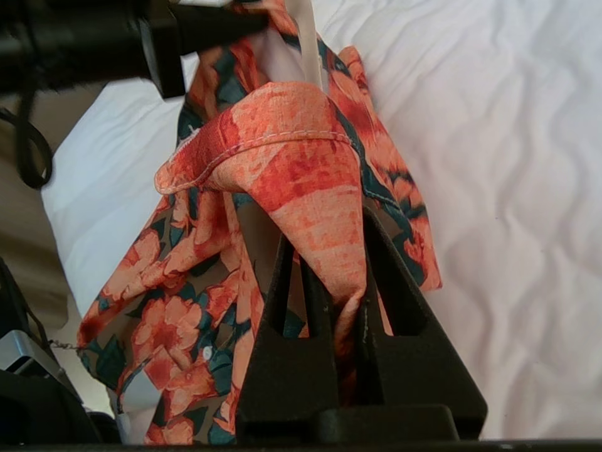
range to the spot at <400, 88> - 16.0 inches
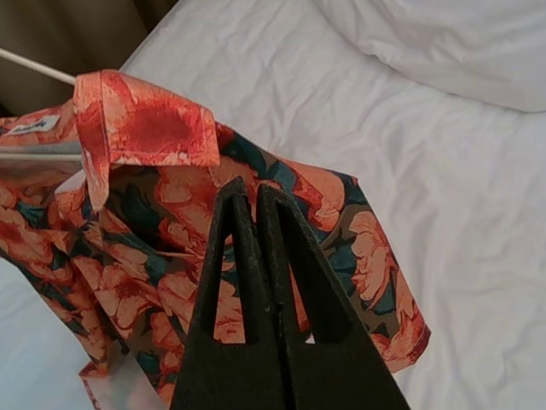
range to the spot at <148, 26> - 71.9 inches
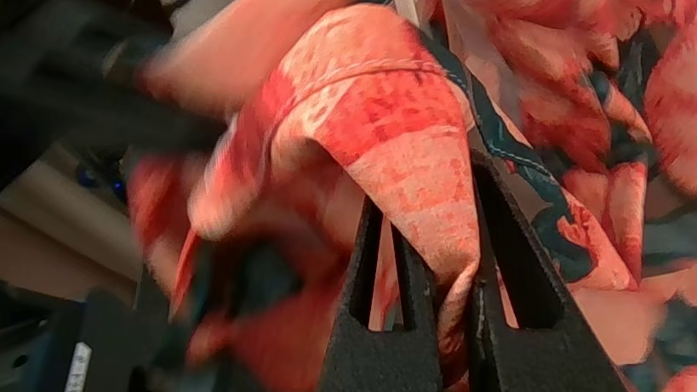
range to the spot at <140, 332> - 16.4 inches
